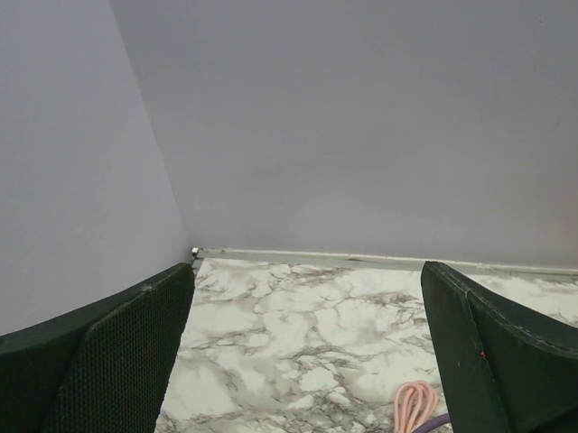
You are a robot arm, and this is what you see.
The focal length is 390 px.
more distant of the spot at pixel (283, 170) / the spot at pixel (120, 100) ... the spot at pixel (283, 170)
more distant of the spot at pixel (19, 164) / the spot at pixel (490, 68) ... the spot at pixel (490, 68)
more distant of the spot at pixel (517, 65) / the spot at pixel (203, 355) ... the spot at pixel (203, 355)
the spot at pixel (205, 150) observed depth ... 28.2 inches
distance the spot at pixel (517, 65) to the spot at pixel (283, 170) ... 16.0 inches
